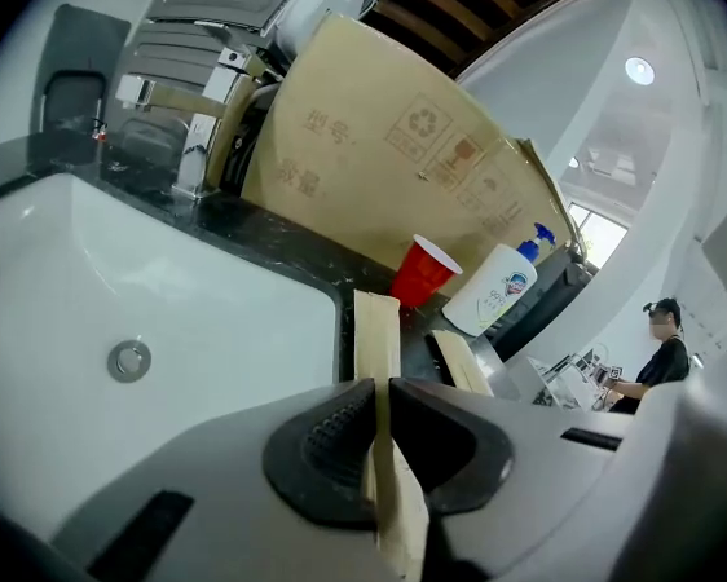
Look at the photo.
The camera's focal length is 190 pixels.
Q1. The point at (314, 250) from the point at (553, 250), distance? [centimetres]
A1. About 42.4 centimetres

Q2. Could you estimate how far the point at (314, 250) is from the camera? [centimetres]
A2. About 23.7 centimetres

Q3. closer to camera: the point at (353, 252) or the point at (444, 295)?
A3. The point at (353, 252)

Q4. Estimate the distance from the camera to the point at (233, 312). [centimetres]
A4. About 13.1 centimetres

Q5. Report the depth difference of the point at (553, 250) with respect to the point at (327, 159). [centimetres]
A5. About 6.0 centimetres

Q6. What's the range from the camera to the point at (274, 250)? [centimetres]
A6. About 19.7 centimetres

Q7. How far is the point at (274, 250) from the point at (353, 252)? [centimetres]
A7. About 12.2 centimetres

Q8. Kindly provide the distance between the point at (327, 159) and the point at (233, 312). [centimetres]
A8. About 20.3 centimetres

